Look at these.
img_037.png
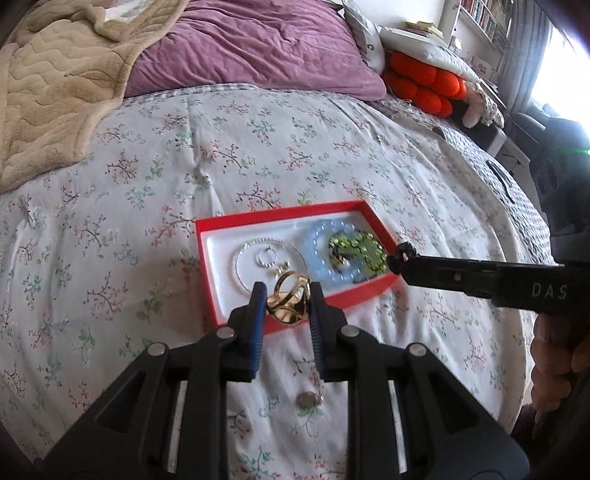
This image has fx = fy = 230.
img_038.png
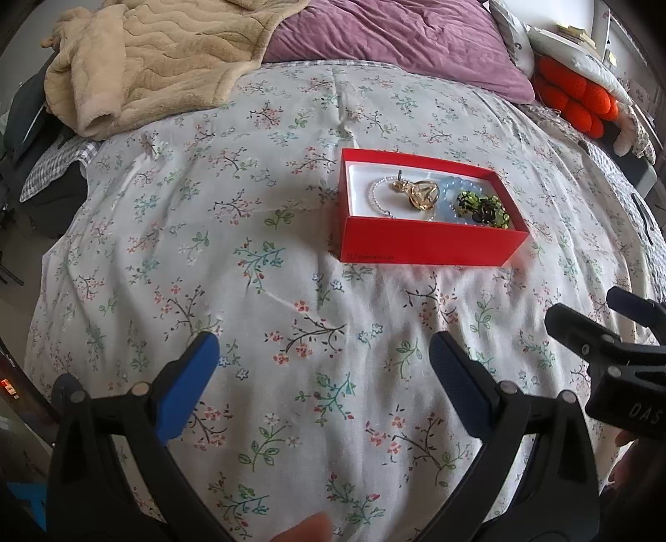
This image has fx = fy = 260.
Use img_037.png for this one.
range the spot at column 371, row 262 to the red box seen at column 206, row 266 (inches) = 5.7
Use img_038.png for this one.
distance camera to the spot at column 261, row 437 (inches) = 5.6
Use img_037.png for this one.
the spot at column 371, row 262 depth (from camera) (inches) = 7.9
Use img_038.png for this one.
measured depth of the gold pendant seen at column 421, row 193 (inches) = 8.6
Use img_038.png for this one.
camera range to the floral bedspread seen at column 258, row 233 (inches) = 9.2
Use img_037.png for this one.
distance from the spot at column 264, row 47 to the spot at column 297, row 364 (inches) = 26.2
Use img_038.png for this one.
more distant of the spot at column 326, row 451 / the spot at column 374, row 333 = spot at column 374, row 333
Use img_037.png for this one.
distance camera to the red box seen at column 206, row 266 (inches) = 6.5
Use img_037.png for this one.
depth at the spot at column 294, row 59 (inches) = 19.3
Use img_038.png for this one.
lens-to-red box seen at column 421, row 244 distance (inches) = 7.9
